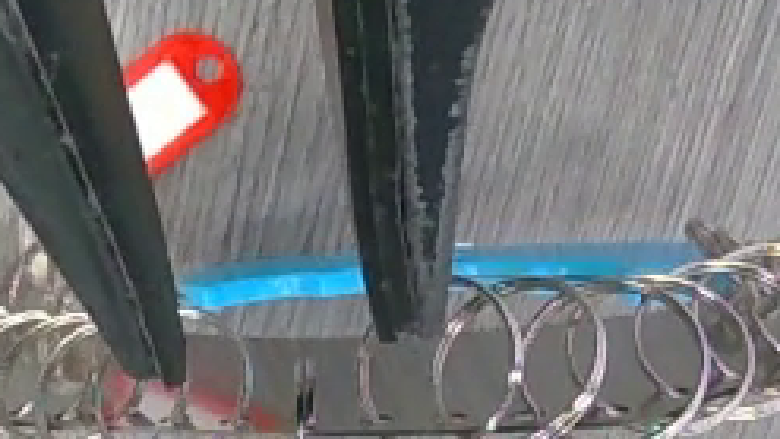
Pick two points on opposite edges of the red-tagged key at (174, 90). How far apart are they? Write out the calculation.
Real size: about 2.2 cm
Edge pixels: (145, 51), (208, 135)
Apparent size = sqrt((208 - 145)^2 + (135 - 51)^2) = 105 px
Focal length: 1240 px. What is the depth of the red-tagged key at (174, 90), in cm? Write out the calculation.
Distance = focal length * real size / apparent size = 1240 * 2.2 / 105 = 26.0 cm
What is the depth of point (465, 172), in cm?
28.6
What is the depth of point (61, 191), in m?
0.10
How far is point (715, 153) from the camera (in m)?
0.29
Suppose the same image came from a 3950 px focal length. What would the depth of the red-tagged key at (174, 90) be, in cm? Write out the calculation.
Distance = focal length * real size / apparent size = 3950 * 2.2 / 105 = 82.8 cm
